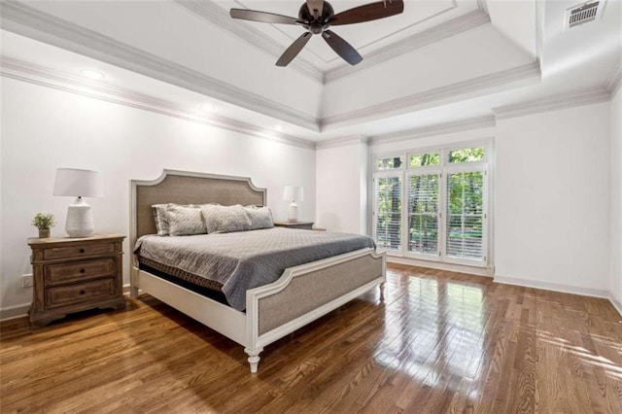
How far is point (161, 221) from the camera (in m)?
3.336
